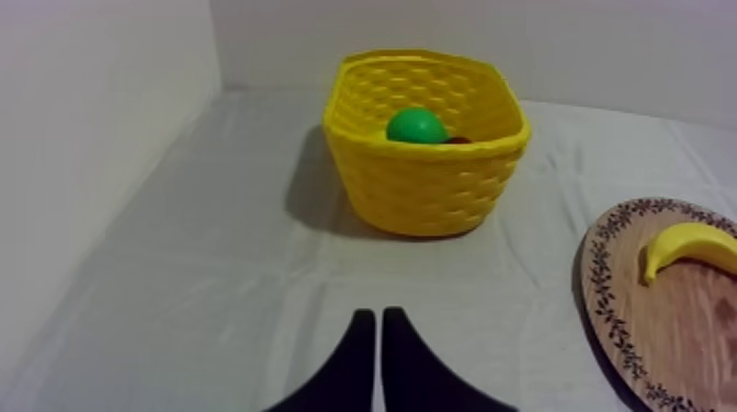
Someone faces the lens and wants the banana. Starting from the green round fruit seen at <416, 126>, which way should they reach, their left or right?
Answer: left
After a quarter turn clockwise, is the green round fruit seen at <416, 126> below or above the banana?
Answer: above
